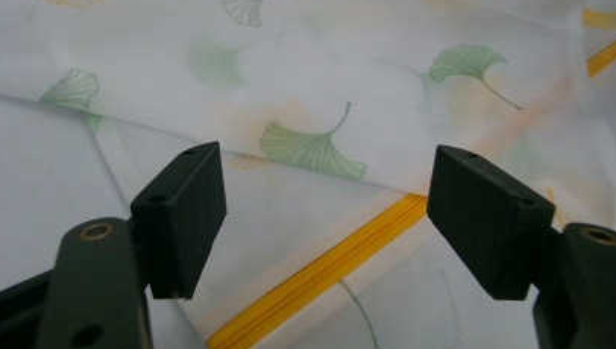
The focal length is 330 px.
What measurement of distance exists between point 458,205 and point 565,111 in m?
0.158

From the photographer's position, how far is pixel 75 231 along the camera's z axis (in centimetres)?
7.3

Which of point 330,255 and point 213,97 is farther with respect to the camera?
point 213,97

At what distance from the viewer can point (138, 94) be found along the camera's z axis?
19.0 centimetres

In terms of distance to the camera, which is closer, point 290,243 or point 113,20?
point 290,243

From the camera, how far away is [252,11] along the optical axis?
23.6 centimetres

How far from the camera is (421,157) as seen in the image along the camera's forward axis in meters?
0.174

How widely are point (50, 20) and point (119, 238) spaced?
9.13 inches

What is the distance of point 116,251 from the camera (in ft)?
0.220

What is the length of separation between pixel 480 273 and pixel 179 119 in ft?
0.527

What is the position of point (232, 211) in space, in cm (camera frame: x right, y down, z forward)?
(-3.5, 1.7, 15.1)

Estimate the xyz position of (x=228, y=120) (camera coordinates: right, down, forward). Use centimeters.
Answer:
(-4.4, -3.0, 18.2)

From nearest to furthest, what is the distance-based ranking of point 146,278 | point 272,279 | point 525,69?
point 146,278, point 272,279, point 525,69

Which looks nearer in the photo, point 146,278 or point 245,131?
point 146,278

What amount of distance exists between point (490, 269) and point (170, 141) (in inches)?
6.10

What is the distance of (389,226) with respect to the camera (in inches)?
5.96

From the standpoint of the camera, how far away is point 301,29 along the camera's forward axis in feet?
0.744

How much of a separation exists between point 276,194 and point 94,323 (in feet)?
0.356

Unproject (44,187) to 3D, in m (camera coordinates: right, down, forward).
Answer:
(-0.128, 0.006, 0.158)

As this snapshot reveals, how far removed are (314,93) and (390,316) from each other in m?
0.126

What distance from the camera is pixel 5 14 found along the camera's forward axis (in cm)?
21.8

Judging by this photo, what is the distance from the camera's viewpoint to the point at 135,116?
0.182 metres

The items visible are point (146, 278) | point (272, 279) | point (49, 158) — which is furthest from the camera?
point (49, 158)
